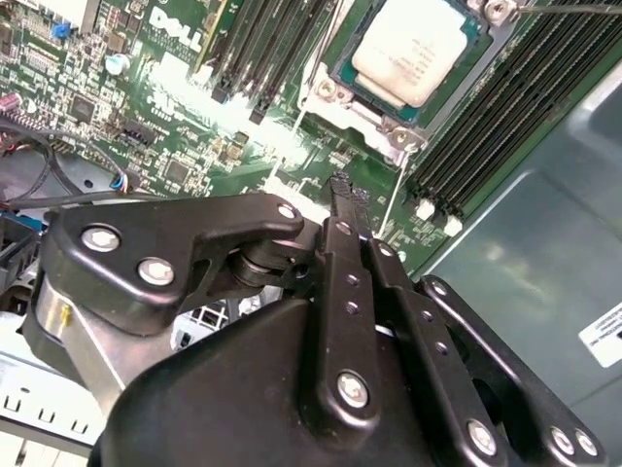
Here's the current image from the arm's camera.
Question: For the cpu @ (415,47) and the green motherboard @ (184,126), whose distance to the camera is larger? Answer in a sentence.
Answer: The green motherboard, it's more distant.

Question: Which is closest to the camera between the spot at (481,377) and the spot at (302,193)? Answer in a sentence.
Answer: That's the spot at (481,377).

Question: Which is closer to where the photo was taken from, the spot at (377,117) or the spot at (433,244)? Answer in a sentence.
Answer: I'd say the spot at (377,117).

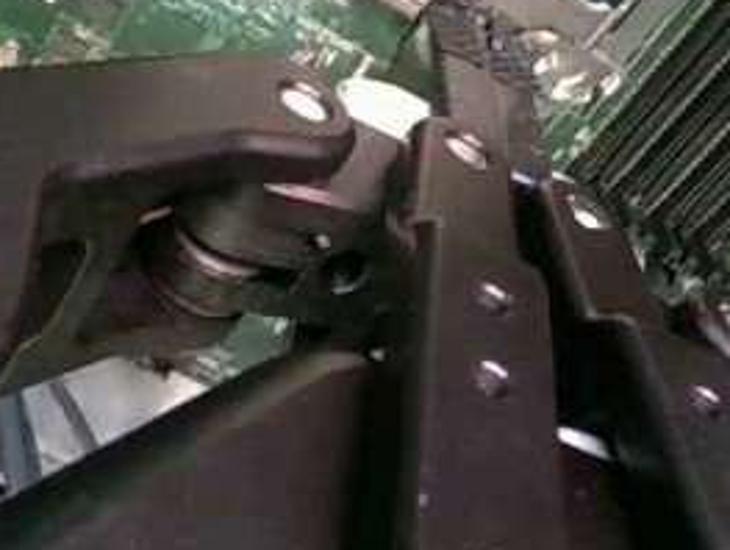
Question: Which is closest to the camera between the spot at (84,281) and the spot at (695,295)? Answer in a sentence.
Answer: That's the spot at (84,281).

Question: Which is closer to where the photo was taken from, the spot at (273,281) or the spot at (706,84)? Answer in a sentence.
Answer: I'd say the spot at (273,281).

